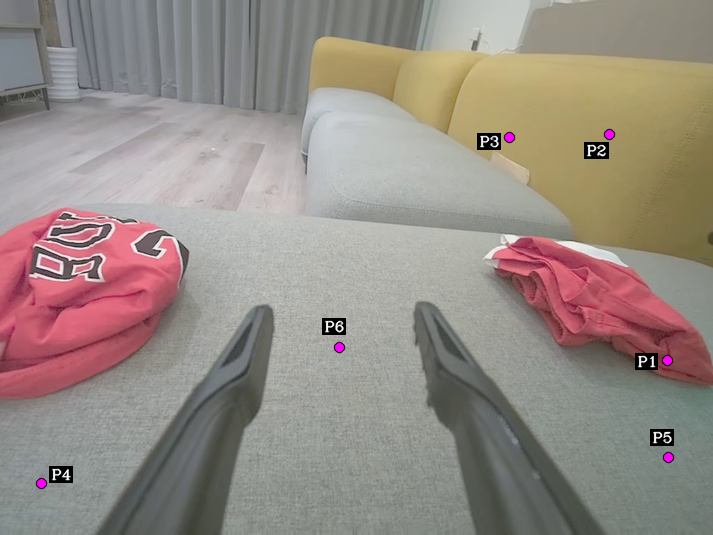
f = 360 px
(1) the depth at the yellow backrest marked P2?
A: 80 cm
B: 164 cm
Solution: A
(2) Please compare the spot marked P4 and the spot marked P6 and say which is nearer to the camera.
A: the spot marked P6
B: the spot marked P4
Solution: B
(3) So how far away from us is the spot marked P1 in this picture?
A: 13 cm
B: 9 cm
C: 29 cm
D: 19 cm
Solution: C
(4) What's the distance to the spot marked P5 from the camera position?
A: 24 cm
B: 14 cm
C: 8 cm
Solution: A
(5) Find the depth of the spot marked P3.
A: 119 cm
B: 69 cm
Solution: A
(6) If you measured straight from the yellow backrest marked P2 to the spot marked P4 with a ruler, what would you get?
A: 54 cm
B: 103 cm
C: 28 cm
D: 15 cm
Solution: B
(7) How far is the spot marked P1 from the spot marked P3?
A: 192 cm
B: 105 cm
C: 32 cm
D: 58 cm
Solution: B
